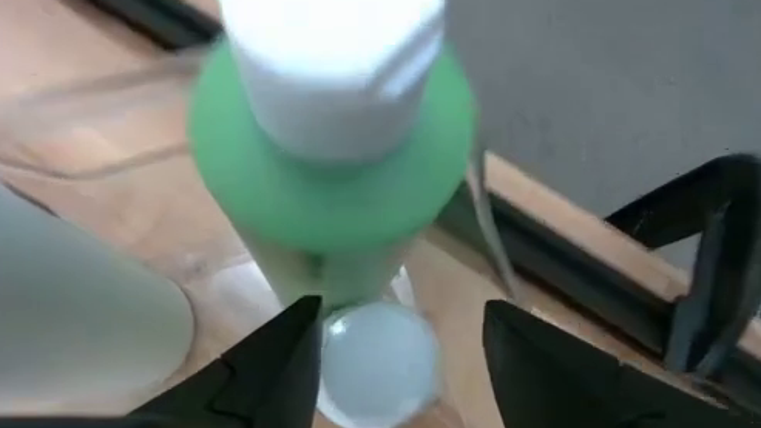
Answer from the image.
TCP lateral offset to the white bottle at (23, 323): 7.4cm left
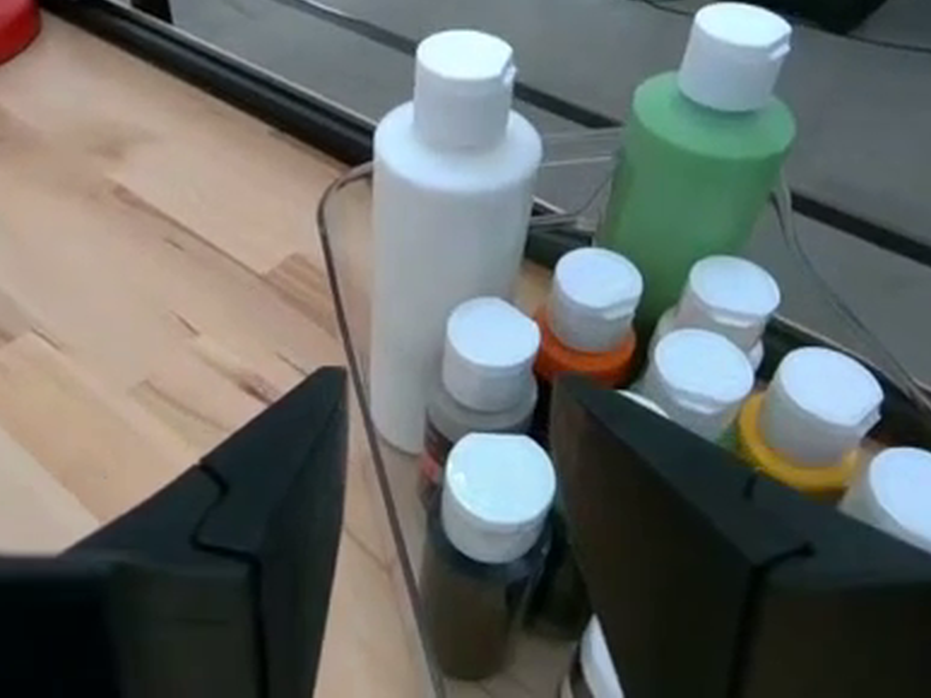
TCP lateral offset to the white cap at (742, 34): 9.1cm right
